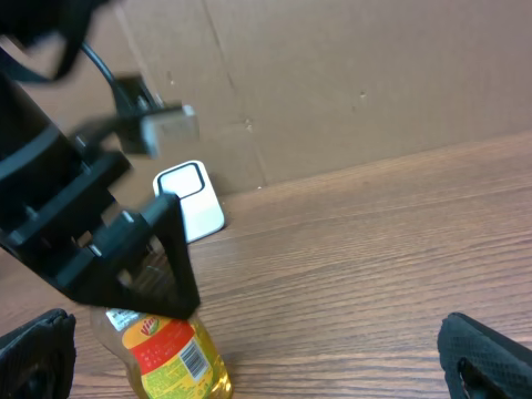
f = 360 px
(1) Sideways adjustment for the bottle at <163, 347>? (Unit: centimetres) Tell me briefly.
Solution: Probably 6.9 centimeters to the left.
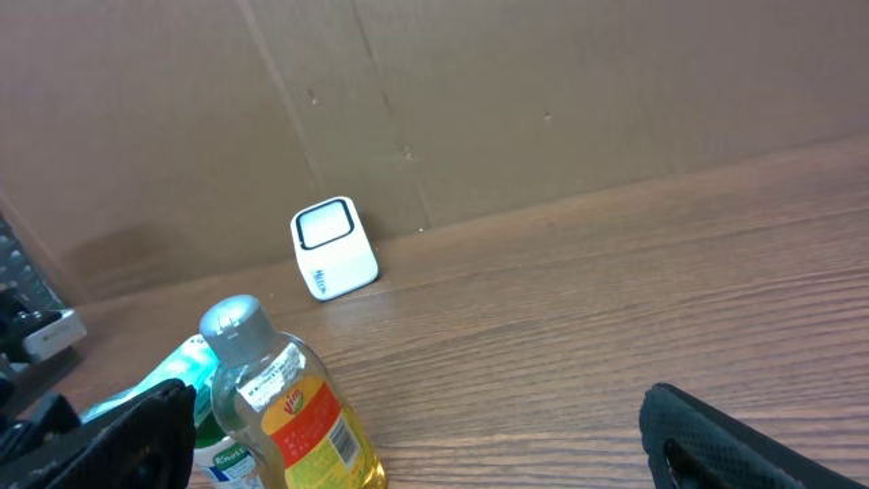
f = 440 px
(2) Sideways adjustment for the bottle at <285, 413>? (Unit: centimetres) Tell me briefly.
Solution: Probably 7.6 centimeters to the left.
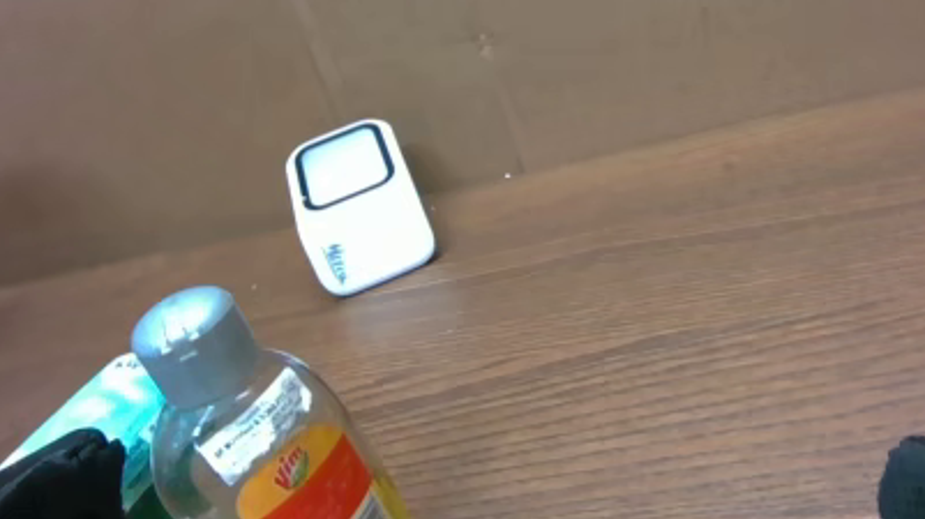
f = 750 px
(3) Sideways adjustment for the bottle at <271, 478>? (Unit: centimetres) Tell me briefly.
Solution: Probably 7.7 centimeters to the left.
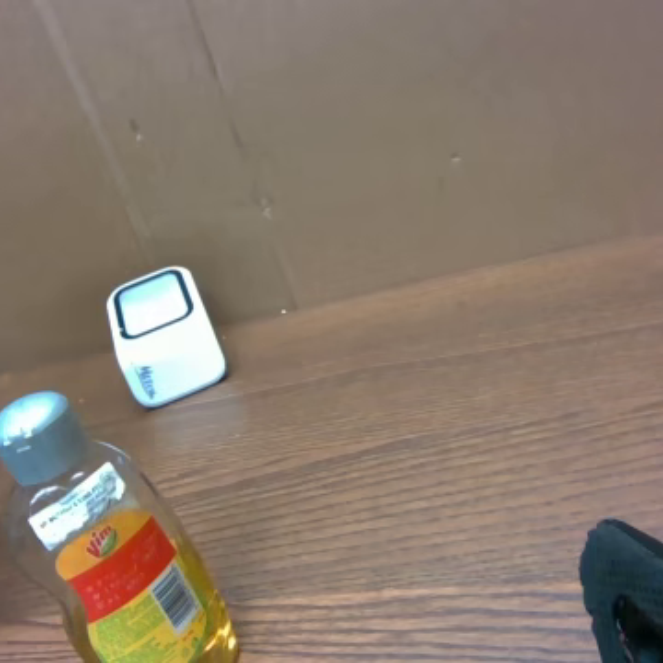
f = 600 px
(4) Sideways adjustment for the bottle at <100, 542>? (Unit: centimetres) Tell me briefly.
Solution: Probably 7.6 centimeters to the left.
